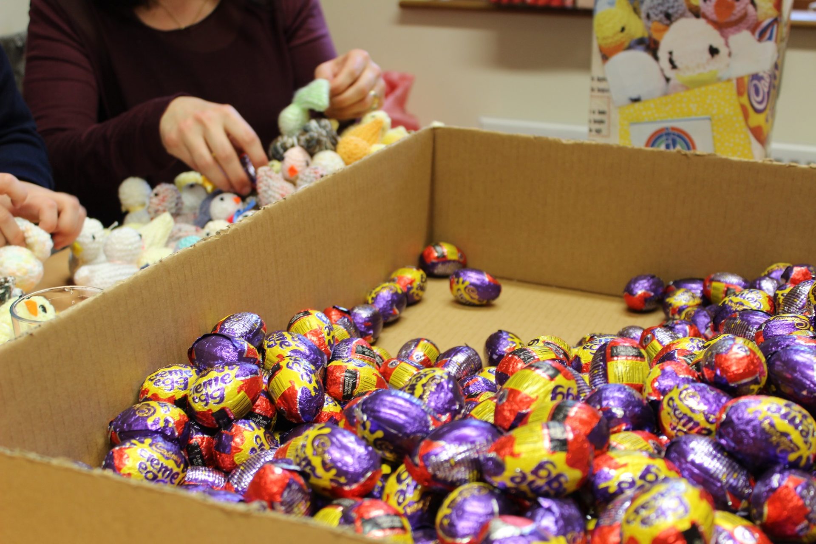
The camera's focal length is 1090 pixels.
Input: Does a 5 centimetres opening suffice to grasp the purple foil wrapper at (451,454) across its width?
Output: Yes
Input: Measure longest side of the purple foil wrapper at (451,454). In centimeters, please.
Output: 6.0
